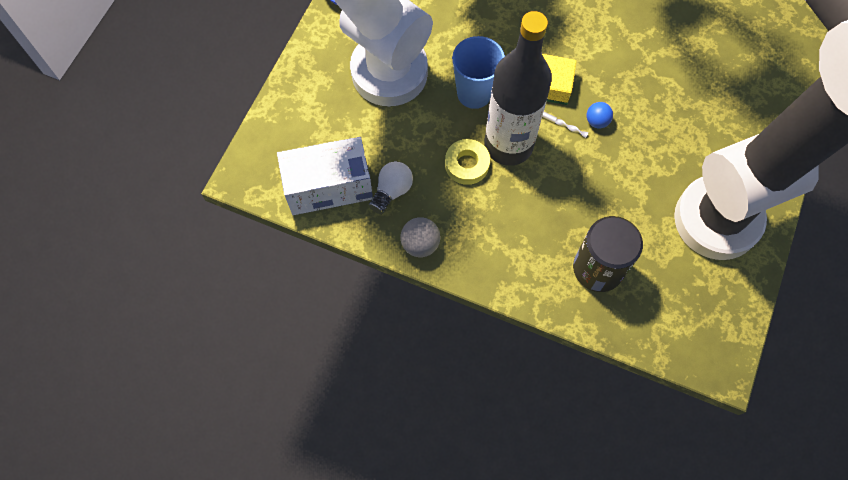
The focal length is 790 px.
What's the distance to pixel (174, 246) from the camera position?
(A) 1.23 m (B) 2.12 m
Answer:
(B) 2.12 m
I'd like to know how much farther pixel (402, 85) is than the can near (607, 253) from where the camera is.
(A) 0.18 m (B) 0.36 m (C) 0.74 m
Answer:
(A) 0.18 m
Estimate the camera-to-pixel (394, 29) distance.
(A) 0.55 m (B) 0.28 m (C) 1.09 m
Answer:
(C) 1.09 m
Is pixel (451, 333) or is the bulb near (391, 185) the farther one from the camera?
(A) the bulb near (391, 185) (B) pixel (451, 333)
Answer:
(B) pixel (451, 333)
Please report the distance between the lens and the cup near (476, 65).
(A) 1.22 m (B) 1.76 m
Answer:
(A) 1.22 m
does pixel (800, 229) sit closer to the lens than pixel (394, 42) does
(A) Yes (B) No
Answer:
(B) No
